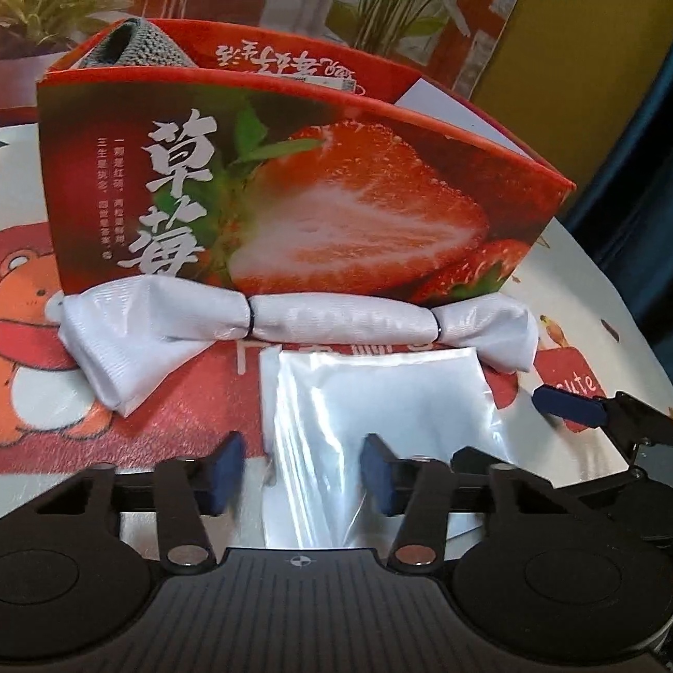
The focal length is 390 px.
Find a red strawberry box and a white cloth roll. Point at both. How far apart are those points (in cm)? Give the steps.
Red strawberry box: pixel (223, 174), depth: about 14.5 cm
White cloth roll: pixel (301, 316), depth: about 19.5 cm
Offset across the image: about 6.4 cm
Depth offset = 19.5 - 14.5 = 5.0 cm
Total distance = sqrt(offset across the image^2 + depth offset^2) = sqrt(6.4^2 + 5.0^2) = 8.1 cm
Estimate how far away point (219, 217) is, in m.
0.162
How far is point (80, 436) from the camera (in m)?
0.146
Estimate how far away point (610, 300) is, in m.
0.403
